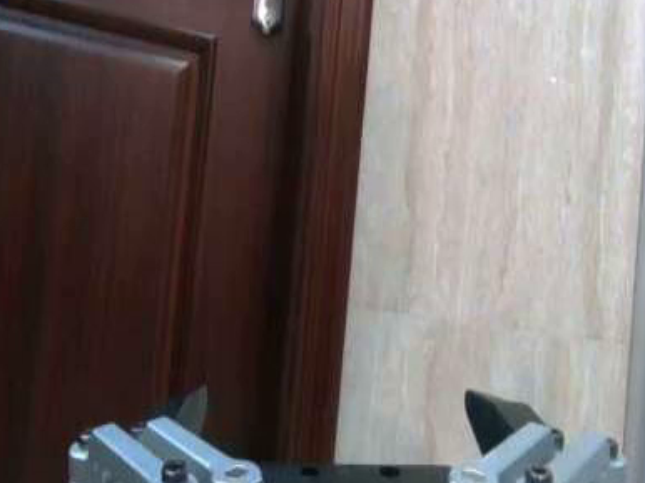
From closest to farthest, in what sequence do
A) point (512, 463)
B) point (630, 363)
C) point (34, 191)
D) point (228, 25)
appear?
point (512, 463) → point (34, 191) → point (228, 25) → point (630, 363)

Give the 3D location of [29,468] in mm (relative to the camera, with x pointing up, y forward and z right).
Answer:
(-222, 692, -380)

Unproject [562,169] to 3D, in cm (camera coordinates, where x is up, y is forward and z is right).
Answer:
(8.2, 82.5, 36.9)

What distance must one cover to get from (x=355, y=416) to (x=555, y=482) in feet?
1.978

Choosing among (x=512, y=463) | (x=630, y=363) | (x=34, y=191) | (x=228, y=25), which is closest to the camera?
(x=512, y=463)

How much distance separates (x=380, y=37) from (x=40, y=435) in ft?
1.970

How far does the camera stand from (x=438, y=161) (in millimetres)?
758

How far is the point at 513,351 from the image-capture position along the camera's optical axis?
0.792 metres

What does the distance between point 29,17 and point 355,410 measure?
0.575 meters

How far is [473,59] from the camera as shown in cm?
77.8

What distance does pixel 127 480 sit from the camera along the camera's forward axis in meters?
0.136

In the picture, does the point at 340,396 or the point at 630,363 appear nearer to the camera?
the point at 340,396

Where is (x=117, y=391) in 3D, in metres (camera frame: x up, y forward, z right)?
(-0.153, 0.724, -0.276)

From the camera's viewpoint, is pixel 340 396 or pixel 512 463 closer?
pixel 512 463

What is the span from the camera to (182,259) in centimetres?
74.8

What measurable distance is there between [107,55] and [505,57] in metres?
0.567

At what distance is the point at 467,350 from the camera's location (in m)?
0.768

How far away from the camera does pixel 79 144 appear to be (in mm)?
703

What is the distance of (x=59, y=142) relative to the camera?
0.695m

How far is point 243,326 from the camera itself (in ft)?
2.543

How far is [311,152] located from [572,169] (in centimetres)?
42.0

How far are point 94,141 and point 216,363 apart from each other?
28.3 centimetres

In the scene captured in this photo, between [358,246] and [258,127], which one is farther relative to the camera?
[258,127]
